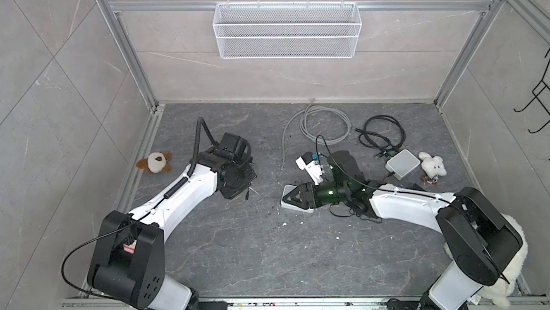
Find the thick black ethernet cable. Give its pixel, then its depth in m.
(383, 132), 1.131 m
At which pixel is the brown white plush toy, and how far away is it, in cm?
(156, 162), 101.4 cm
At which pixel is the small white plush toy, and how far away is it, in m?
(433, 166), 1.002 m
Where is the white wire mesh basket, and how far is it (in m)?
(232, 23), 0.941 m
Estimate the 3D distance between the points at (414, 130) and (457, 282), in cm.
67.9
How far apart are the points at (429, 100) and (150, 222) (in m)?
1.194
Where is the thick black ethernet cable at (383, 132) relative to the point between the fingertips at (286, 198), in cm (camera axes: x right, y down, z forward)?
36.7, -17.9, 28.5
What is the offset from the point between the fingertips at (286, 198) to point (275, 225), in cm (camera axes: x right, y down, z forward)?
-3.4, 9.5, 6.1
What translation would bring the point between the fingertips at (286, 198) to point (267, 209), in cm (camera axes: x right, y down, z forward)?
-5.9, 5.5, 9.2
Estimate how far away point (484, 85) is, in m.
1.037
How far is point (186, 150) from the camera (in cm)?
108.5
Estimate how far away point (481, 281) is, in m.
0.476
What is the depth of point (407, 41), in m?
1.065
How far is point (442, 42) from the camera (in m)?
1.066
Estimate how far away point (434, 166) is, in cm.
100.3
